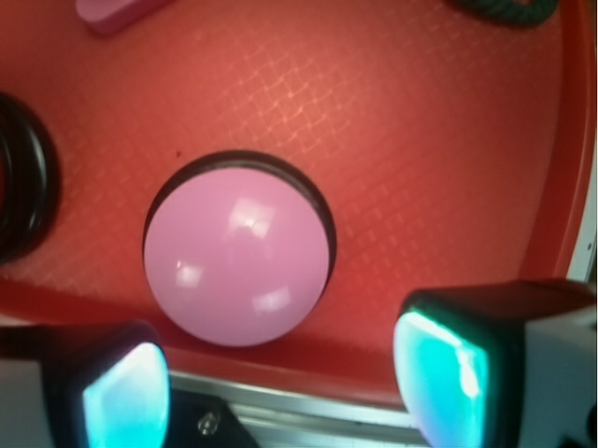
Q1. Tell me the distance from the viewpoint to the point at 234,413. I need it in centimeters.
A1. Roughly 14.8 cm from the viewpoint.

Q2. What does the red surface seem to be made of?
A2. Textured plastic

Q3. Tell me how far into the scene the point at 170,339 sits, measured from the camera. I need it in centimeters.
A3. That's 14.6 cm.

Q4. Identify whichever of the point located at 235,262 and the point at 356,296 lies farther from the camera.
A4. The more distant is the point at 356,296.

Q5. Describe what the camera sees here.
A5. A red tray with a textured surface holds a glossy pink round object with a dark rim near the middle. A black ring-like object sits at the left edge, part of another pink item is at the top left, and a dark green cord-like item is at the top right. Two gripper fingers with glowing blue-green tips reach in from the bottom corners.

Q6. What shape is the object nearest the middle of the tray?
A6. It is round, like a disc or a shallow dome.

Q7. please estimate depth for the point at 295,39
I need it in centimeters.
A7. 13.9 cm or so.

